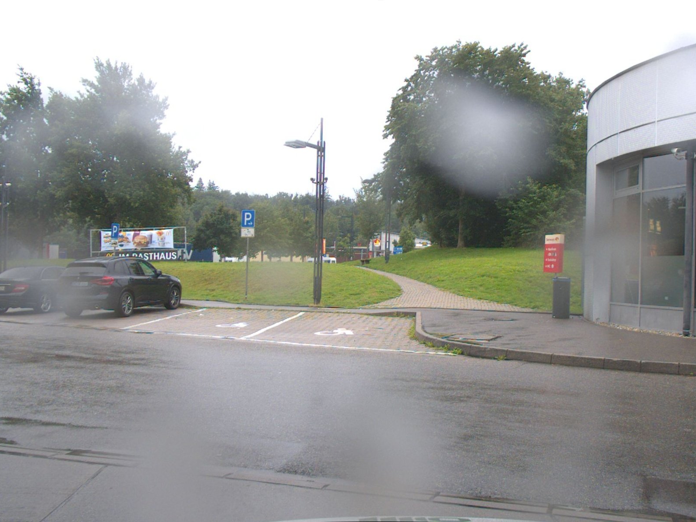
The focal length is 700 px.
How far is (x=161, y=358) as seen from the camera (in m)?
11.4

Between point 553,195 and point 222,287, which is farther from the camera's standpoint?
point 553,195

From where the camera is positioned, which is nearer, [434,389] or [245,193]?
[434,389]

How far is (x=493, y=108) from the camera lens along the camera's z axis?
41.3 metres

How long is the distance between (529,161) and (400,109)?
9884mm

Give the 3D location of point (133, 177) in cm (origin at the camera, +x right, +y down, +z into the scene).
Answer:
(-1796, -669, 5959)

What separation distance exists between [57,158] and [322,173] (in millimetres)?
36041

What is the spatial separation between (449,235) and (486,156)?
1009cm

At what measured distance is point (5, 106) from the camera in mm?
55543

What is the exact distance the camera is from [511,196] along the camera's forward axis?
141ft

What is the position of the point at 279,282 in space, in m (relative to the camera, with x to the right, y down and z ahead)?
(-2.73, 0.82, 28.07)

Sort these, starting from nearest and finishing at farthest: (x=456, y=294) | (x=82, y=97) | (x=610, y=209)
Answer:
1. (x=610, y=209)
2. (x=456, y=294)
3. (x=82, y=97)

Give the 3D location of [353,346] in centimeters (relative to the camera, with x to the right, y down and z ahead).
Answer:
(10, 153, 1327)

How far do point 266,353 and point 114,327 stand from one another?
701 centimetres

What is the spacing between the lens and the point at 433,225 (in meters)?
53.9

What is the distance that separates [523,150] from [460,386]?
146 ft

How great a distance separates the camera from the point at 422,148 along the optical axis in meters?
41.6

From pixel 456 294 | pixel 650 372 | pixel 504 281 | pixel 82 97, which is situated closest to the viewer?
pixel 650 372

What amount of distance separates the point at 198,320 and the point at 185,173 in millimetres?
37780

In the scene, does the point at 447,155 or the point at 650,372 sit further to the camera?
the point at 447,155

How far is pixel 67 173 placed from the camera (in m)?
50.1

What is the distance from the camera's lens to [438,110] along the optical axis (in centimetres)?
4818

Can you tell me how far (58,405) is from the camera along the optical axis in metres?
7.50
